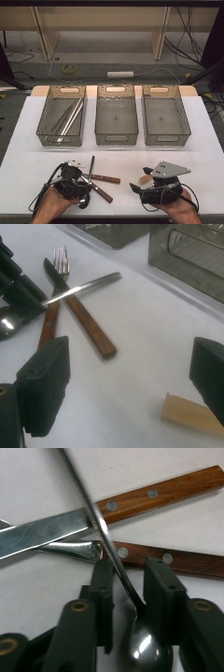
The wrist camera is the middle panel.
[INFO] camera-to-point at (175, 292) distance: 255 mm
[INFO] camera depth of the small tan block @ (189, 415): 154 mm
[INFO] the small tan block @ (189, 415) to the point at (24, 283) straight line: 210 mm
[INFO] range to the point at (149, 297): 252 mm
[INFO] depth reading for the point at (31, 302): 215 mm
